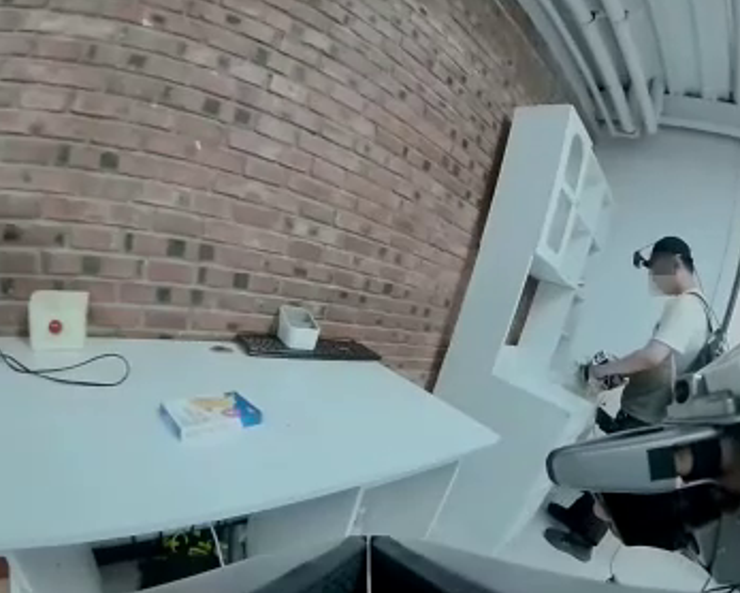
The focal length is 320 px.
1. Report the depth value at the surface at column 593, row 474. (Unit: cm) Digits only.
15.3
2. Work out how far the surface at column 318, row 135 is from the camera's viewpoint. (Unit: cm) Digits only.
91.2
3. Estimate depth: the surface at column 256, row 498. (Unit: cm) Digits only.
30.1
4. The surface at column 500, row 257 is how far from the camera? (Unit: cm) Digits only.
130.9
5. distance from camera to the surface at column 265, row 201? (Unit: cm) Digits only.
85.8
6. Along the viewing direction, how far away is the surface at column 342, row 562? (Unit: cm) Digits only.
7.4
